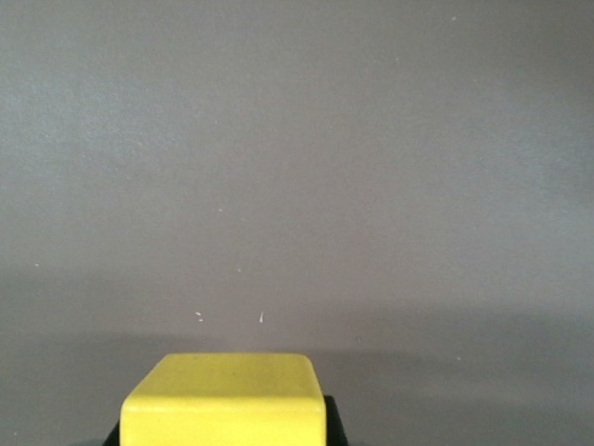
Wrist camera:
[INFO] pixel (155, 360) distance to camera: 23.9 cm
[INFO] estimated depth of pixel (479, 190): 23.9 cm
[INFO] the block at (222, 436)/pixel (176, 198) farther from lens: pixel (176, 198)
[INFO] pixel (367, 175) distance to camera: 23.9 cm
[INFO] camera range to pixel (10, 350): 23.8 cm
[INFO] measured depth of pixel (462, 333): 24.0 cm
[INFO] pixel (416, 84) camera range: 23.9 cm
